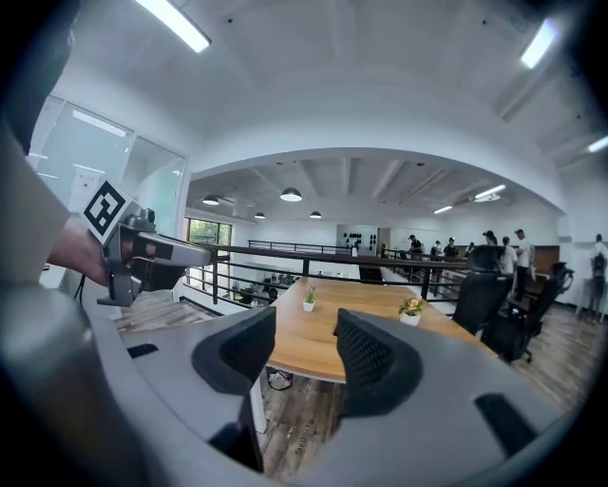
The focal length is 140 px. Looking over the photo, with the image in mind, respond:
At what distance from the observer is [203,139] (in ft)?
6.16

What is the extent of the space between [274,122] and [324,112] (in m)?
0.67

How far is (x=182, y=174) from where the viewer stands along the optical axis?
170.1 cm

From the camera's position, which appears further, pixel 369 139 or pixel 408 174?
pixel 408 174

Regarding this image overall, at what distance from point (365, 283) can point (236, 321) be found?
1.30 m

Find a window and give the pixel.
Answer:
(204, 231)

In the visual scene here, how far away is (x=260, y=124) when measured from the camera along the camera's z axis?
5.375ft

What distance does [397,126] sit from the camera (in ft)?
3.97

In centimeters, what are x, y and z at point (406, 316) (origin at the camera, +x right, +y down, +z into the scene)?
(43.5, 33.4, 51.1)

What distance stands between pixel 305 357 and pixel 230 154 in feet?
7.63

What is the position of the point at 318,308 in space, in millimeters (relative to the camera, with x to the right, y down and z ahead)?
(65, 364, 715)

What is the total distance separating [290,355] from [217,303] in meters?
2.00

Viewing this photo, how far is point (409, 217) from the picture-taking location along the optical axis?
5141mm

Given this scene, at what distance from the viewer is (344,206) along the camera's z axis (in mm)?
5828

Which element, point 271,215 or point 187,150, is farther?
point 271,215

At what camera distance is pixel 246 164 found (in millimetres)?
1746

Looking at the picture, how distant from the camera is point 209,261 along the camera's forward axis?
165 mm

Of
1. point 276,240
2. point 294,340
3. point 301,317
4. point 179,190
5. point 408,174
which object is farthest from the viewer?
point 276,240
